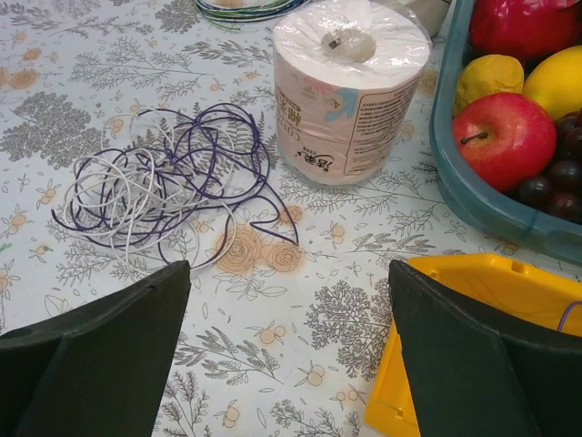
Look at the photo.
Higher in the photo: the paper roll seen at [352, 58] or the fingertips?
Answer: The paper roll seen at [352, 58]
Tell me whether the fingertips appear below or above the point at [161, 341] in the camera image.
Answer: Above
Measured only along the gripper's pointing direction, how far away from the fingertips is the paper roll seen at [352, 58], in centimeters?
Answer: 16.5 cm
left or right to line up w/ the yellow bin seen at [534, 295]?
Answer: Right
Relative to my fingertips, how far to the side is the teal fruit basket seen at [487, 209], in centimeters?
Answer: 12.7 cm right
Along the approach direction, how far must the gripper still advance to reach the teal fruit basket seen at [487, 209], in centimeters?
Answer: 7.2 cm
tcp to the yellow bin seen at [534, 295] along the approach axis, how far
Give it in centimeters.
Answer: 2.8 cm
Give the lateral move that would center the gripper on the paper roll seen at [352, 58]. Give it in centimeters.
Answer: 4.3 cm right
